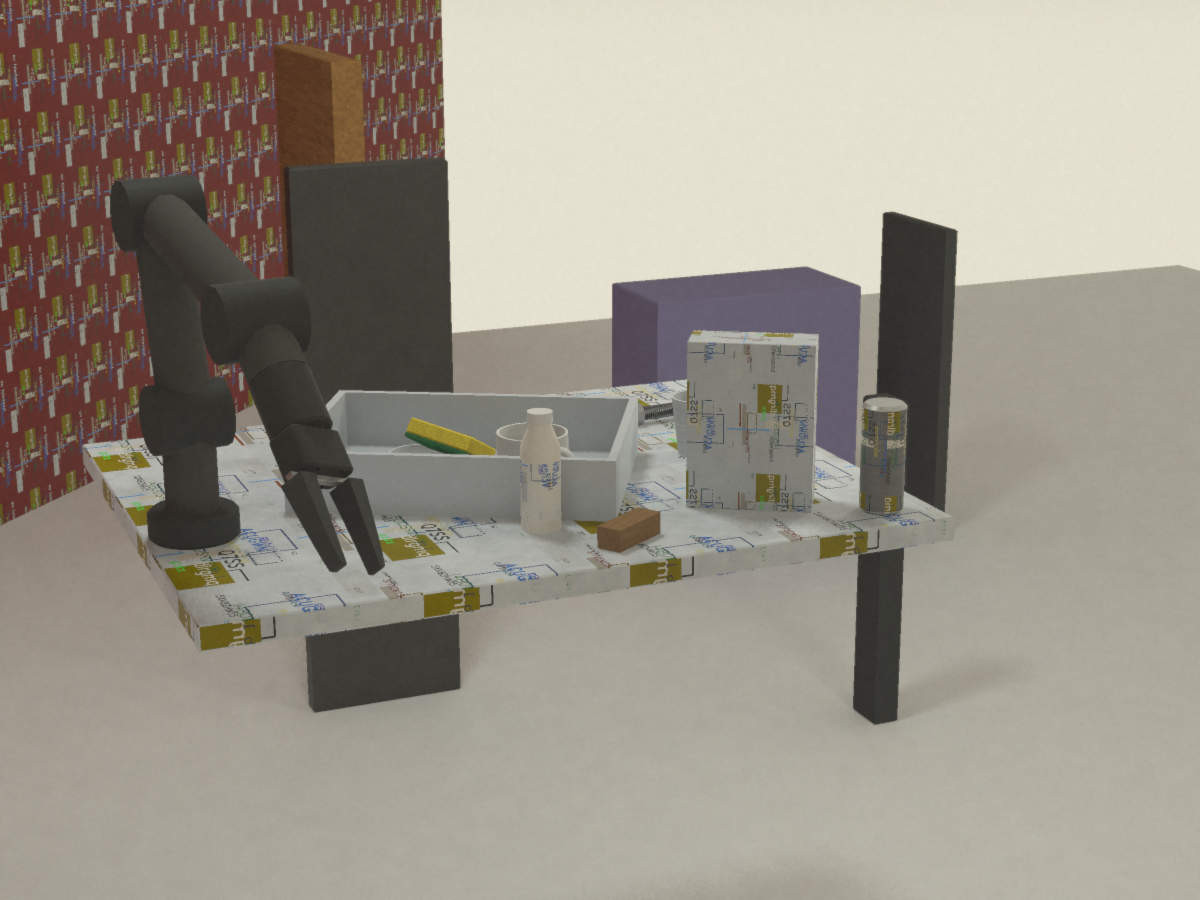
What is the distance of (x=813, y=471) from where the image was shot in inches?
95.36

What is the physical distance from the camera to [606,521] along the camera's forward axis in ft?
7.818

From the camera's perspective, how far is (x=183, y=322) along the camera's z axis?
2262 mm

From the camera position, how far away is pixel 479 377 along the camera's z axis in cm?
652.4

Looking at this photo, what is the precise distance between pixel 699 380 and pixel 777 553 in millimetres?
232

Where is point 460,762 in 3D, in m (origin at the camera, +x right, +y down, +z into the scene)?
(-0.257, 0.576, 3.707)

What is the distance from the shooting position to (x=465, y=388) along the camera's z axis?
638.6 cm

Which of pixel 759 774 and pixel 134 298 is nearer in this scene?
pixel 759 774

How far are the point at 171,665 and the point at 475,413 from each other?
173.5 cm

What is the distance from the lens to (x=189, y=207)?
7.324 feet

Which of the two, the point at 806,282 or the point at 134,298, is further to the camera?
the point at 134,298

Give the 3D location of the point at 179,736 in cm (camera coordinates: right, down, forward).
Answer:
(-79.9, 54.4, 382.3)

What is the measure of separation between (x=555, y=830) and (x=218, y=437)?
4.536 ft

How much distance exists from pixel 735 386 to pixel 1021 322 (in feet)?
16.745

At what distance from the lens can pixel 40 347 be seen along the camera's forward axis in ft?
16.892

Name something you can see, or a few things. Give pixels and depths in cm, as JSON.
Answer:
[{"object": "sponge", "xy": [445, 439], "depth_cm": 248.4}, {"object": "can", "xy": [882, 456], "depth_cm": 237.6}]

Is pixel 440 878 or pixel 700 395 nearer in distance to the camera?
pixel 700 395

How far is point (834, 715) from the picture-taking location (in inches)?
153.79
